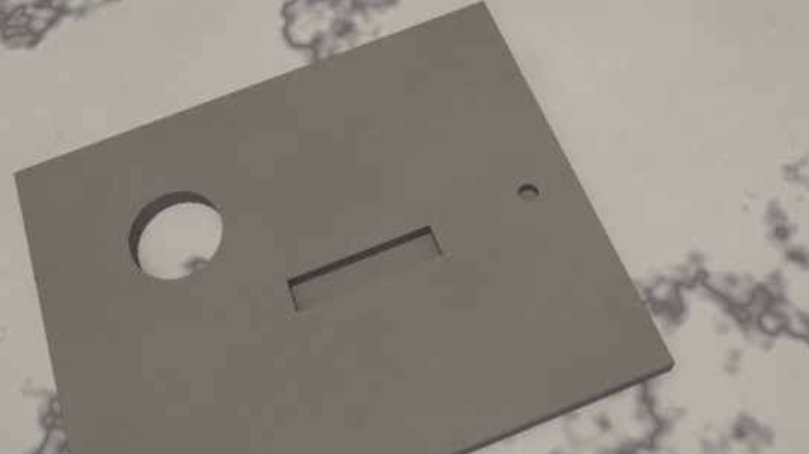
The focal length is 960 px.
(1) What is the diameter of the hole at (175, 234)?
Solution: ~0.03 meters
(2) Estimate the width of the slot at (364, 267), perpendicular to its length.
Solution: ~0.01 meters
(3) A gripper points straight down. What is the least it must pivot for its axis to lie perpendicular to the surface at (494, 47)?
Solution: ~0°
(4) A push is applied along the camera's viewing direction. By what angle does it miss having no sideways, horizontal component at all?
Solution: ~24°
